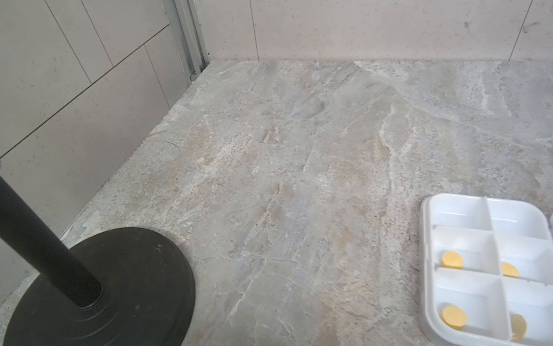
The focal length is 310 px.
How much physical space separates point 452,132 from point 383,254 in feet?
0.446

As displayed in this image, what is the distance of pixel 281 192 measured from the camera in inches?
9.65

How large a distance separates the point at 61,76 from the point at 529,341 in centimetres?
39.5

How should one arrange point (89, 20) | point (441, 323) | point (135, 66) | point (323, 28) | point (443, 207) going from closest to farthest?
1. point (441, 323)
2. point (443, 207)
3. point (89, 20)
4. point (135, 66)
5. point (323, 28)

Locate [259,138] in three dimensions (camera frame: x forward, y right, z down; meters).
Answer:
(0.300, -0.016, -0.029)

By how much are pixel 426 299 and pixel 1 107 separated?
1.105 feet

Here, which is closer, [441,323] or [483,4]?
[441,323]

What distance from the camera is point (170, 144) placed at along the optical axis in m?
0.314

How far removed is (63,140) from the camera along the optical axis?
0.304m

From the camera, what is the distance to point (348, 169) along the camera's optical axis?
0.830 ft

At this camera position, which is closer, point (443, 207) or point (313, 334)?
point (313, 334)

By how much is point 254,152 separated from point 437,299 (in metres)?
0.182

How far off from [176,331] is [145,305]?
2.3 cm

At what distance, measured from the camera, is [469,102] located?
293 mm

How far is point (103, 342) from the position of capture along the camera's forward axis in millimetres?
160

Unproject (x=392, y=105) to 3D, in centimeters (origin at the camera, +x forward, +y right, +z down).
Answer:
(30.9, 11.1, -5.9)

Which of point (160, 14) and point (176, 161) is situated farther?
point (160, 14)

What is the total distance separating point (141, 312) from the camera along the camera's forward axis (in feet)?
0.554

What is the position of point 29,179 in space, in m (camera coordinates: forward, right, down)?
(0.278, -0.223, 0.006)

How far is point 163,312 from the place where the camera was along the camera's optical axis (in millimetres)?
169

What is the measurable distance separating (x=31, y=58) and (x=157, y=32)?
0.543 ft

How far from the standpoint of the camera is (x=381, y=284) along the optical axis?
17.9 centimetres

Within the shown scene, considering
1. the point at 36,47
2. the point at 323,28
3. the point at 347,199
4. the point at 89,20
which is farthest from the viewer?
the point at 323,28
